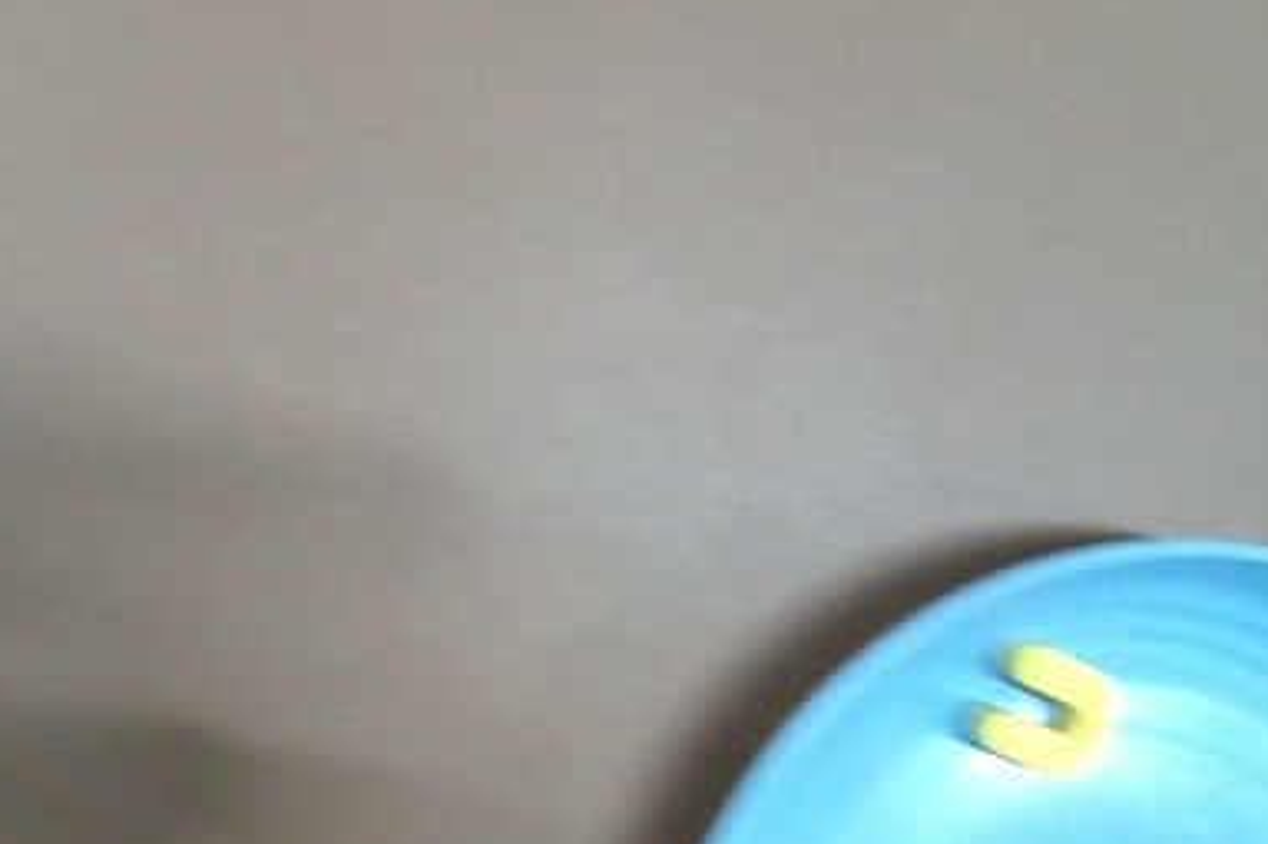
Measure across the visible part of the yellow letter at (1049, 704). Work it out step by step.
Physical span ≈ 2.3 cm
Opposite edges: (1021, 765), (1072, 657)
Span in the image = √((1072 − 1021)² + (765 − 657)²) = 119 px
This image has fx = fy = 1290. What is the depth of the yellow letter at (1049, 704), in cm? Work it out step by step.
Depth = focal length × physical span ÷ span in the image = 1290 × 2.3 ÷ 119 = 24.9 cm
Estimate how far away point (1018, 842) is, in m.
0.255
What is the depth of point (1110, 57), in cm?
25.6
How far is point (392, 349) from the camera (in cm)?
24.4
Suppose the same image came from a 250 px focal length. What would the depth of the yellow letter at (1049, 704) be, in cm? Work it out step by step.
Depth = focal length × physical span ÷ span in the image = 250 × 2.3 ÷ 119 = 4.8 cm
